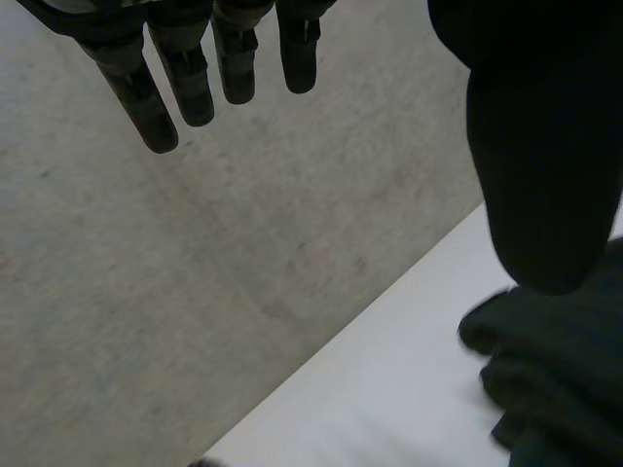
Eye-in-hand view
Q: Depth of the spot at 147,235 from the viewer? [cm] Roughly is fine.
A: 61
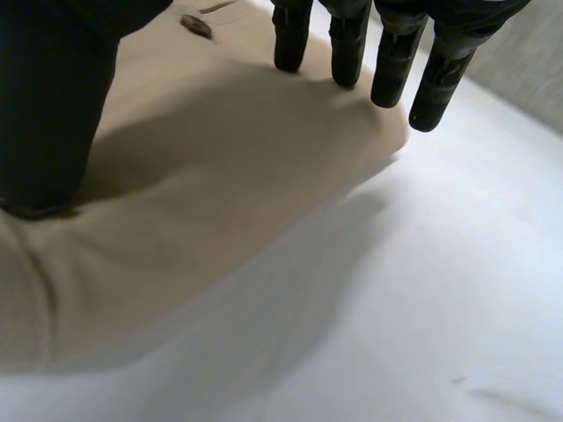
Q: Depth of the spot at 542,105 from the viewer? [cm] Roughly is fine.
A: 50
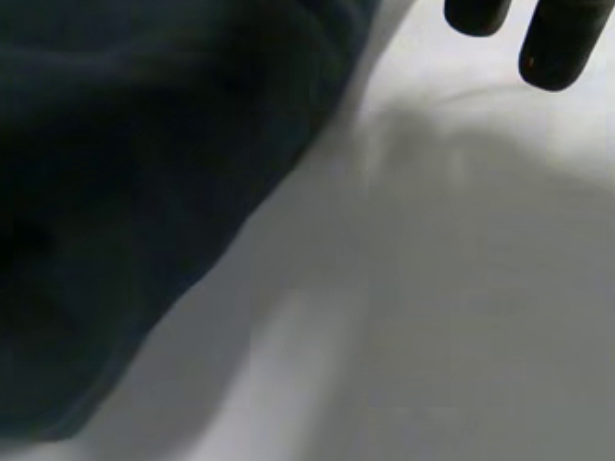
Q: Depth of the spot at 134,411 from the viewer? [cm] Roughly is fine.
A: 12
